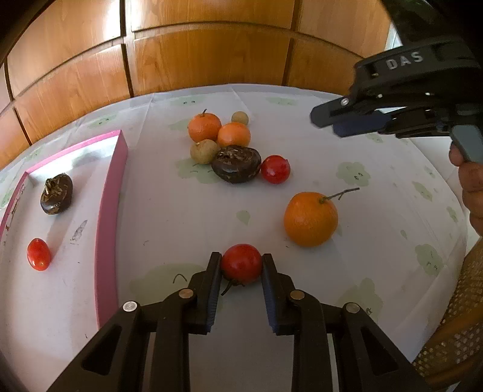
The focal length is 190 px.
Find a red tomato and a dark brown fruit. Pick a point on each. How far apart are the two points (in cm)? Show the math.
Red tomato: pixel (275, 168), depth ≈ 16.2 cm
Dark brown fruit: pixel (235, 163), depth ≈ 15.7 cm
Gap in the image plane ≈ 3.6 cm
Depth gap = 16.2 - 15.7 = 0.5 cm
Distance = sqrt(gap in the image plane^2 + depth gap^2) = sqrt(3.6^2 + 0.5^2) = 3.6 cm
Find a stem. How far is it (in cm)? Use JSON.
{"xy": [326, 197], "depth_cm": 12.0}
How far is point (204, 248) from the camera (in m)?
0.130
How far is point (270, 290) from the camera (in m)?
0.080
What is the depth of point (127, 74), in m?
0.274
